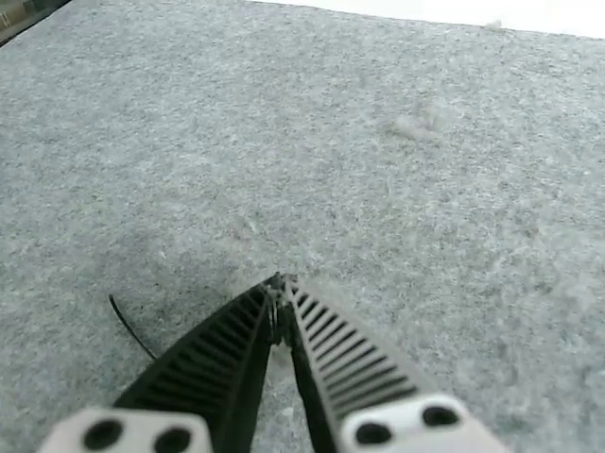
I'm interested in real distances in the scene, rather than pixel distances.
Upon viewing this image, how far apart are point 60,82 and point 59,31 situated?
0.356 feet

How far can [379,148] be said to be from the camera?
29.6 centimetres

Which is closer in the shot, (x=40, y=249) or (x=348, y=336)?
(x=348, y=336)

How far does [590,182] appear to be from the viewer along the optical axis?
0.26m

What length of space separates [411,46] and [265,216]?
225 mm

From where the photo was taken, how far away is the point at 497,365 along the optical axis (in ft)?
0.64

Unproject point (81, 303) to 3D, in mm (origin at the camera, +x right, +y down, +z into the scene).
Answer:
(-120, 43, 232)

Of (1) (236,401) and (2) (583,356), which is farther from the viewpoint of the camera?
(2) (583,356)

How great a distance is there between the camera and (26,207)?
284 mm

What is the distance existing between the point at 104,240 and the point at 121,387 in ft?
0.31

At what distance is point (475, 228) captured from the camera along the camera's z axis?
246mm

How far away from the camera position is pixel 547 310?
8.30 inches

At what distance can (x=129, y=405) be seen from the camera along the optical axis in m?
0.08

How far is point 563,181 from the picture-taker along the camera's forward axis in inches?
10.44

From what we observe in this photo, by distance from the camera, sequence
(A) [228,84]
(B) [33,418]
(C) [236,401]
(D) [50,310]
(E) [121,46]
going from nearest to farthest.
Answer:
(C) [236,401] → (B) [33,418] → (D) [50,310] → (A) [228,84] → (E) [121,46]

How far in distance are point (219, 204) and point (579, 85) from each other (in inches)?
11.33

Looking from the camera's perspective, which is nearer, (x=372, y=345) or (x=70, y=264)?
(x=372, y=345)

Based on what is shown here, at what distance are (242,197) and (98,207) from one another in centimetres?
9.4

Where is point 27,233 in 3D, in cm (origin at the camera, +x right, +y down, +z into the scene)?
(-17.3, 0.6, 26.8)

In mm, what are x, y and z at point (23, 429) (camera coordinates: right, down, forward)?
(-127, 93, 192)

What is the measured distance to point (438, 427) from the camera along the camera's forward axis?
0.07 m

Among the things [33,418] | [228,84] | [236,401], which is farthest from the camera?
[228,84]

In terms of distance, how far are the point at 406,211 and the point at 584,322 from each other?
0.10m
